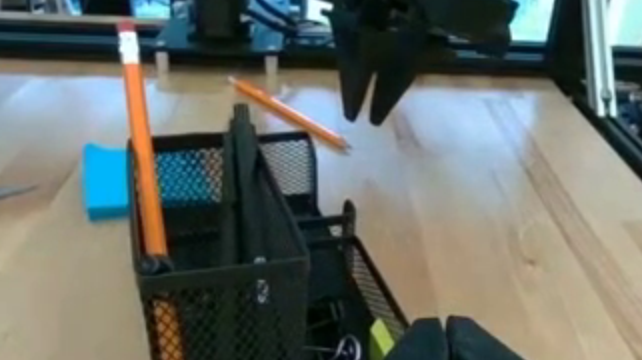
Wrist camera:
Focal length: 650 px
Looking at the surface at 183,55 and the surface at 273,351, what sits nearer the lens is the surface at 273,351.
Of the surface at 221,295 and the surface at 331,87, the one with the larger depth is the surface at 331,87.
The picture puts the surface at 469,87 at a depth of 26 inches.
